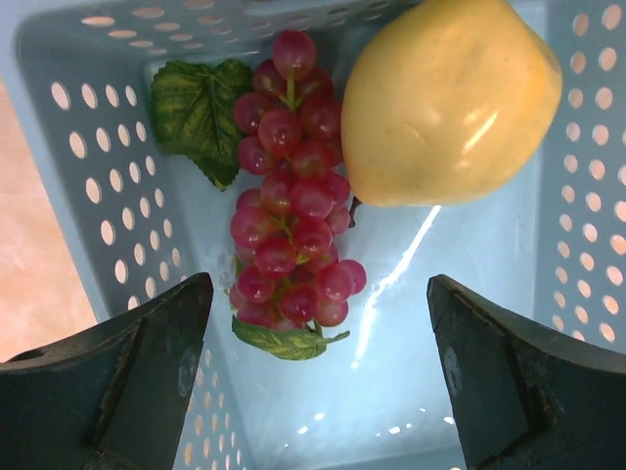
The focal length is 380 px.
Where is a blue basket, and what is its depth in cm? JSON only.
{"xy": [144, 220], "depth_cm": 15.5}
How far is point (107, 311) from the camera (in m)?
0.124
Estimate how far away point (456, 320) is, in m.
0.119
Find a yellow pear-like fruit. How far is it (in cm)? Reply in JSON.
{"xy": [453, 90], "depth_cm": 11.7}
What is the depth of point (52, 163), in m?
0.108
